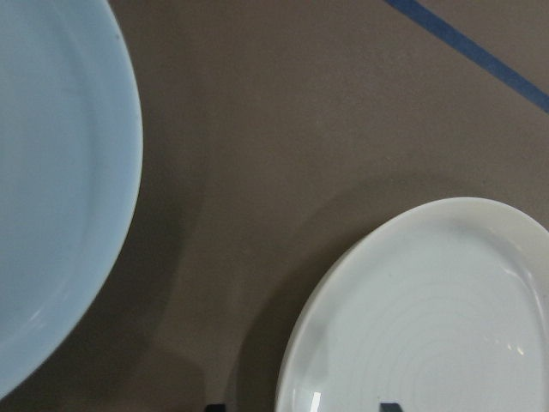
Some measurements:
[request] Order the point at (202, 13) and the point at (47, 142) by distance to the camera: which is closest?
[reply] The point at (47, 142).
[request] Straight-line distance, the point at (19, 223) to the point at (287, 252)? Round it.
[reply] 9 cm.
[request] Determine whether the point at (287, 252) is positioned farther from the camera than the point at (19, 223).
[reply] Yes.
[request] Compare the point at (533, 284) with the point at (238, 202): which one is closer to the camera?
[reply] The point at (238, 202).
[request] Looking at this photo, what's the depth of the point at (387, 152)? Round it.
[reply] 18 cm.
